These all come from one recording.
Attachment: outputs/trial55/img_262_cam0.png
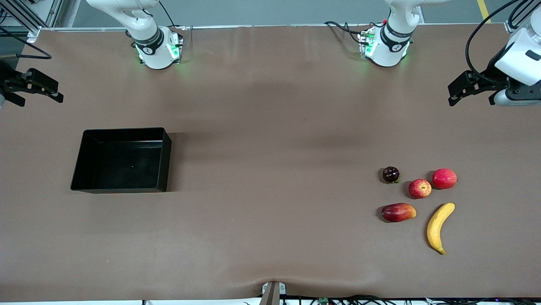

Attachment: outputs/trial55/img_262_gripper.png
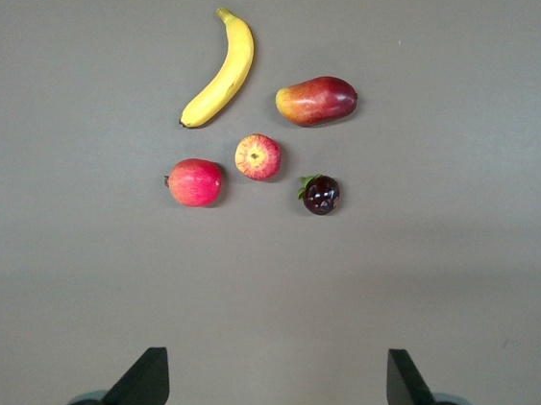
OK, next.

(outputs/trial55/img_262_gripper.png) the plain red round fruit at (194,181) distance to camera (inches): 21.9
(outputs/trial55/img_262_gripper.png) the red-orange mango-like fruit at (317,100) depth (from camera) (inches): 21.3
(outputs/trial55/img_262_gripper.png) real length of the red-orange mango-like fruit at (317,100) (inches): 4.6
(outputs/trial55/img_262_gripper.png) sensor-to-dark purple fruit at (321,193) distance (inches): 22.2
